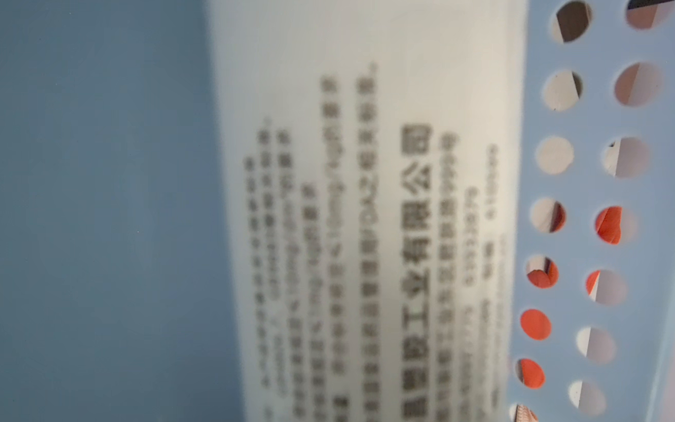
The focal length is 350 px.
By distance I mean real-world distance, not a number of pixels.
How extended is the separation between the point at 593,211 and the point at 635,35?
0.128ft

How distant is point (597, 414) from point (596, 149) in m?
0.069

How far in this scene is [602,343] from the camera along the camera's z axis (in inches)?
3.28

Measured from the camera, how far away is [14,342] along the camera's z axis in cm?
6.9

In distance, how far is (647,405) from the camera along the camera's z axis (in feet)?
0.253

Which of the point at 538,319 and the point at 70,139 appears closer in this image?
the point at 70,139

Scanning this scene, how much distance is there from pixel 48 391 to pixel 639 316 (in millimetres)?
132

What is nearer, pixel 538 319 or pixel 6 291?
pixel 6 291

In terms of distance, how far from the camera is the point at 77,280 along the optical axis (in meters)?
0.074

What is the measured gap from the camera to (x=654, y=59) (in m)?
0.070

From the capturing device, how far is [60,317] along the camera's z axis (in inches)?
2.86

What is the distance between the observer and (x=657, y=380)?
7.5cm

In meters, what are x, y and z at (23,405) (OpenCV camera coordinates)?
(-0.058, 0.034, 0.071)

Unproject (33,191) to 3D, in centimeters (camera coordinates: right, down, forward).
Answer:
(-5.2, -0.3, 6.9)

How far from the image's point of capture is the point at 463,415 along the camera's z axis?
5.5 cm

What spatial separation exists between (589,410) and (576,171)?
64mm

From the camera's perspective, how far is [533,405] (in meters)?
0.097

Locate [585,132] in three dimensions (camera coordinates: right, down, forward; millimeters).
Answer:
(63, -19, 81)

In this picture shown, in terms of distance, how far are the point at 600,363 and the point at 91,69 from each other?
0.133m

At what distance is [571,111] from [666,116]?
19 mm
